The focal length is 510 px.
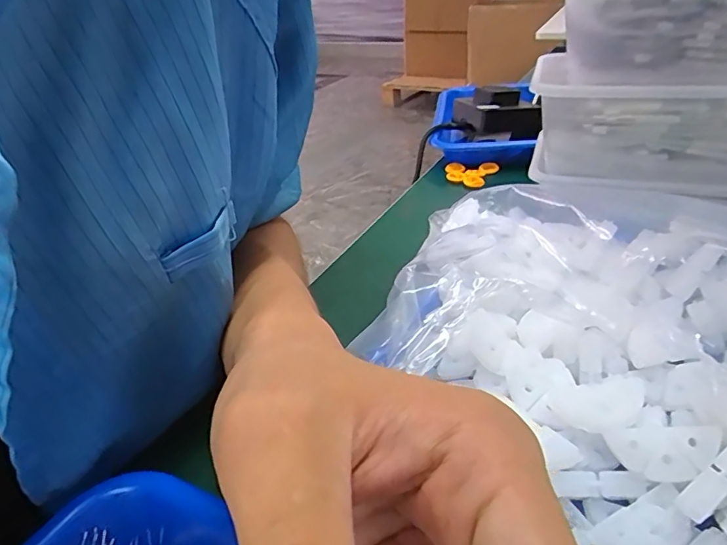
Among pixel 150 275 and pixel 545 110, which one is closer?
pixel 150 275

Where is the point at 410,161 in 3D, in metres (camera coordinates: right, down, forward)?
(0.216, -0.507, 2.337)

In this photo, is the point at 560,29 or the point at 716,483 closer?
the point at 716,483

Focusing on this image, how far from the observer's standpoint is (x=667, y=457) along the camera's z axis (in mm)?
194

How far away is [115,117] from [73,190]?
28mm

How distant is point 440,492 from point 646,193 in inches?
11.43

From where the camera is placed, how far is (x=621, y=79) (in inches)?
11.43

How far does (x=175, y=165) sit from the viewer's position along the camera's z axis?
0.186m

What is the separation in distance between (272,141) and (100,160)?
9.3 cm

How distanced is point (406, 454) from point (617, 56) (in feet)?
0.928

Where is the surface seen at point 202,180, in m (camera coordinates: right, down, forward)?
(-0.061, -0.035, 0.194)

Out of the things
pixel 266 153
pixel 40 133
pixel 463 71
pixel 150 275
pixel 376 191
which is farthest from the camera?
pixel 463 71

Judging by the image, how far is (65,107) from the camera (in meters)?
0.162

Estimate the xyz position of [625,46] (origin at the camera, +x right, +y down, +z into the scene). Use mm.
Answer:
(149, -129, 291)

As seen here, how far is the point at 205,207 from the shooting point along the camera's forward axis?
0.653 ft

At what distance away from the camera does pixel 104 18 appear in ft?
0.536

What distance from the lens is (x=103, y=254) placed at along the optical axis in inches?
7.04

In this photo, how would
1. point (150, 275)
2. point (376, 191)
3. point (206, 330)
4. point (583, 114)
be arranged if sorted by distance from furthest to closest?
point (376, 191) → point (583, 114) → point (206, 330) → point (150, 275)

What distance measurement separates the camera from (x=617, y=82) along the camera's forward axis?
29.2cm

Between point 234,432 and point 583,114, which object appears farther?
point 583,114

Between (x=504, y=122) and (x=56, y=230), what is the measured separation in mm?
473

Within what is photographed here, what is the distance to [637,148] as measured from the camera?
0.313 m

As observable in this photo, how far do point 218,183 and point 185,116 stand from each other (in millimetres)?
28
